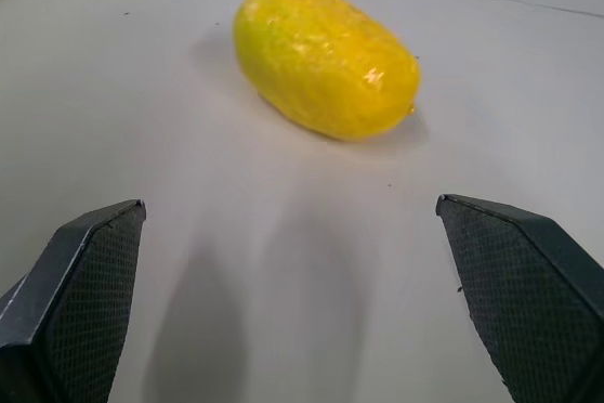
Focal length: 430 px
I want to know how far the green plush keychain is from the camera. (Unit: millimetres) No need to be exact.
no green plush keychain visible
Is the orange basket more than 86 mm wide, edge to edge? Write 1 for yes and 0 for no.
not found
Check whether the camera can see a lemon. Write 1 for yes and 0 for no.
1
